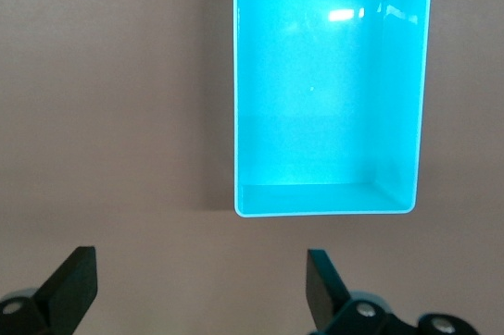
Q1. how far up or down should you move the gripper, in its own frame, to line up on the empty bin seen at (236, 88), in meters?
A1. 0.073 metres up.

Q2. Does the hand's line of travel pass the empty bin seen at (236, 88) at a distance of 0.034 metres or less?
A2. Nope.

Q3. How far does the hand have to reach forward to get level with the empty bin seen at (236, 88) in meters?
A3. 0.320 metres.

